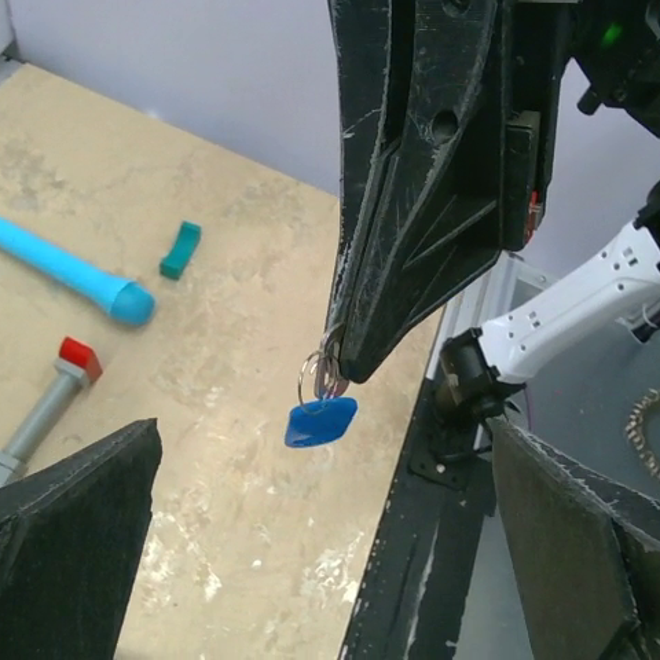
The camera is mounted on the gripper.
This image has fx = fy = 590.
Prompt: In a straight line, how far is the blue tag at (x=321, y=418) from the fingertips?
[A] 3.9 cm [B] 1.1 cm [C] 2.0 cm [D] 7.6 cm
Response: A

